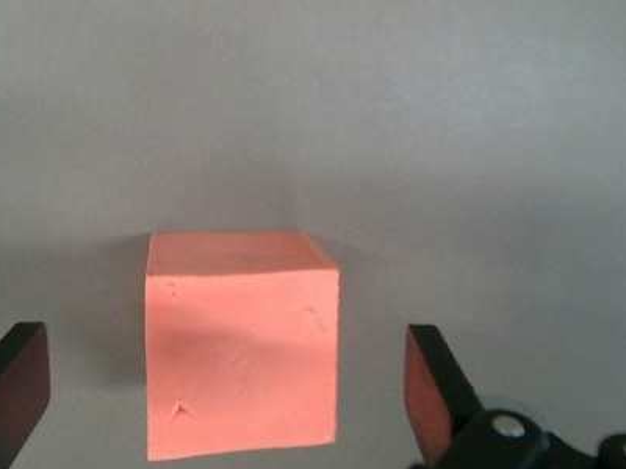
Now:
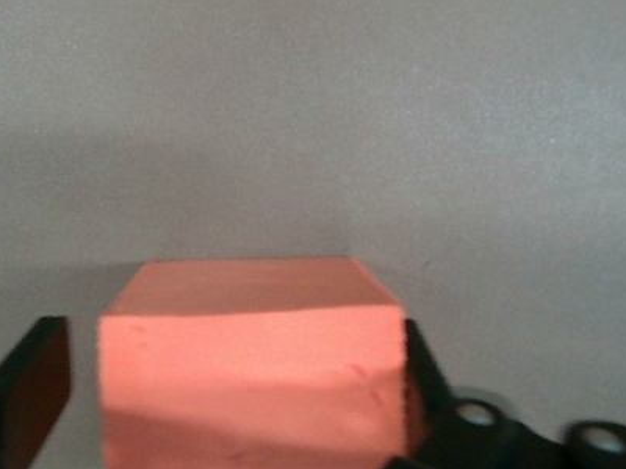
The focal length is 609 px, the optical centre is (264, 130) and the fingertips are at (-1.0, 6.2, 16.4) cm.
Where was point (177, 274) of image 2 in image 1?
[174, 244]
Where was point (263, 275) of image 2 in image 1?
[241, 246]
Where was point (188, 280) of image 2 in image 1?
[184, 249]
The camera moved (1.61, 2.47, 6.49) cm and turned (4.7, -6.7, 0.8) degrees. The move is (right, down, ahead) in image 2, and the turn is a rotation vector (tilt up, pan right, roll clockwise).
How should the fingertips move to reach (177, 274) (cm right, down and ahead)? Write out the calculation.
In image 1: (174, 244)
Lens distortion: small
Corrected for the turn = (174, 244) rotated by (-4.7, 6.7, -0.8) degrees = (247, 296)
Shift in x = 247 - 177 = 70 px
Pixels from centre = 247 - 264 = -17 px
Depth = (focal length · move right - pixels from centre · move ahead) / shift = (609 · 1.61 - (-17) · 6.49) / 70 = (980.49 - (-110.33)) / 70 = 1090.82 / 70 = 15.6 cm
Right of the camera = (x - centre x) · depth / focal length = (177 - 264) · 15.6 / 609 = -2.2 cm
Down from the camera = (y - centre y) · depth / focal length = (274 - 130) · 15.6 / 609 = 3.7 cm
Offset = (right, down, depth) - fingertips = (-2.2, 3.7, 15.6) - (-1.0, 6.2, 16.4) = (-1.2, -2.5, -0.8) cm
If I closed now, would that point be between the fingertips? no
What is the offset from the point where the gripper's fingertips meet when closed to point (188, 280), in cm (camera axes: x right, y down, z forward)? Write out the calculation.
In image 1: (184, 249)
Lens distortion: small
Corrected for the turn = (184, 249) rotated by (-4.7, 6.7, -0.8) degrees = (257, 301)
Shift in x = 257 - 188 = 69 px
Pixels from centre = 257 - 264 = -7 px
Depth = (focal length · move right - pixels from centre · move ahead) / shift = (609 · 1.61 - (-7) · 6.49) / 69 = (980.49 - (-45.43)) / 69 = 1025.92 / 69 = 14.9 cm
Right of the camera = (x - centre x) · depth / focal length = (188 - 264) · 14.9 / 609 = -1.9 cm
Down from the camera = (y - centre y) · depth / focal length = (280 - 130) · 14.9 / 609 = 3.7 cm
Offset = (right, down, depth) - fingertips = (-1.9, 3.7, 14.9) - (-1.0, 6.2, 16.4) = (-0.9, -2.5, -1.5) cm
If I closed now, would that point be between the fingertips? no
